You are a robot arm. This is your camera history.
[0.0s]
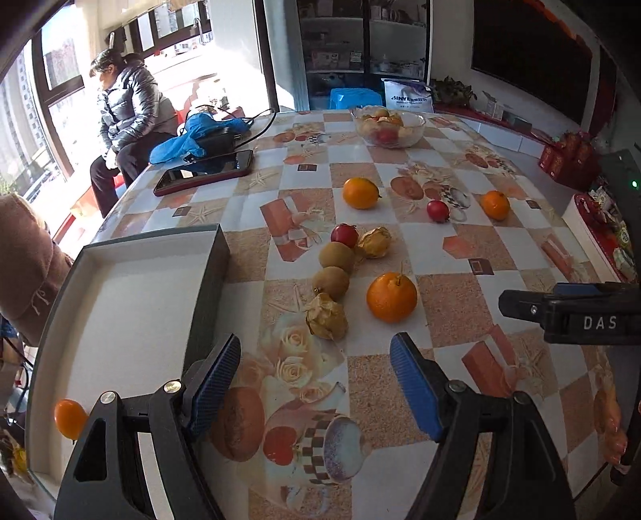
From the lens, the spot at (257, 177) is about 30.5 centimeters away.
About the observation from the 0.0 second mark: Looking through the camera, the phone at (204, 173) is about 32.0 centimeters away.
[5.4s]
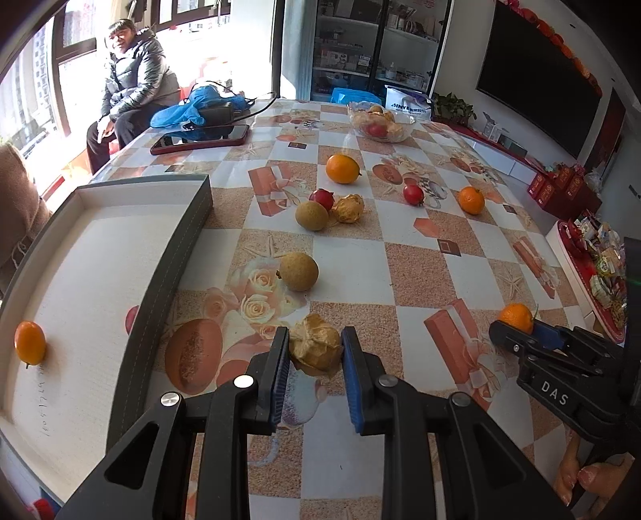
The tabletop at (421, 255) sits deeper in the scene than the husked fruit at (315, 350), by 11.2 centimeters.
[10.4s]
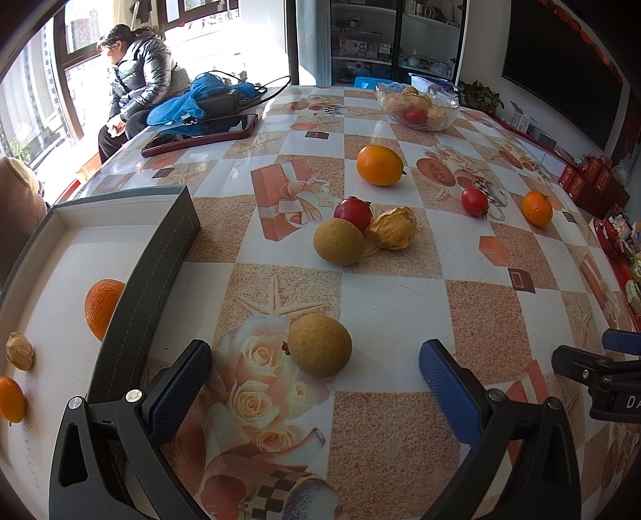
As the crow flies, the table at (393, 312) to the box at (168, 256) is 12.9 centimeters.
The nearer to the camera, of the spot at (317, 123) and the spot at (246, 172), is the spot at (246, 172).
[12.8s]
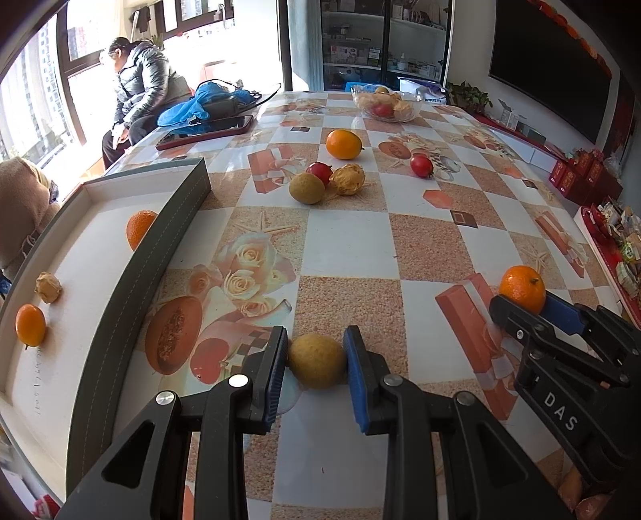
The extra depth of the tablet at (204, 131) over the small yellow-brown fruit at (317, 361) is 21.0 centimeters.
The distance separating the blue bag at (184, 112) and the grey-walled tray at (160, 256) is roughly 38.5 centimeters.
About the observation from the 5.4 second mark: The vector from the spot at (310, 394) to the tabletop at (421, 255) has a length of 15.4 centimeters.
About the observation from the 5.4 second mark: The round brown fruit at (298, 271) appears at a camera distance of 16.3 centimeters.
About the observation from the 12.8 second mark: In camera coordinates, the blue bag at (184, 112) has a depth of 34.7 centimeters.
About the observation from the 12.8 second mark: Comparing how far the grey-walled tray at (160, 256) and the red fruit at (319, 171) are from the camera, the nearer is the grey-walled tray.
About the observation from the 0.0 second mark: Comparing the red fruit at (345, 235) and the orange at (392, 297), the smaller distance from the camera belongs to the orange.
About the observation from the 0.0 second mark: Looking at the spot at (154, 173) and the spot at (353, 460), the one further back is the spot at (154, 173).
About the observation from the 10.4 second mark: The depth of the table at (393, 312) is 12.3 centimeters.
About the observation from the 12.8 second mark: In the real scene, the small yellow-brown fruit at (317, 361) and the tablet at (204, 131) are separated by 37.5 centimeters, point to point.
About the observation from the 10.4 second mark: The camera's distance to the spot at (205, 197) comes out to 18.2 centimeters.
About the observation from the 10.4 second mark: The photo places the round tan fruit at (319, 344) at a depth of 9.2 centimeters.
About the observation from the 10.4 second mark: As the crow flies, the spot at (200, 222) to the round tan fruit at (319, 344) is 12.8 centimeters.
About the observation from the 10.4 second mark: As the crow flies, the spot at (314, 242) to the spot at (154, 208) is 12.3 centimeters.
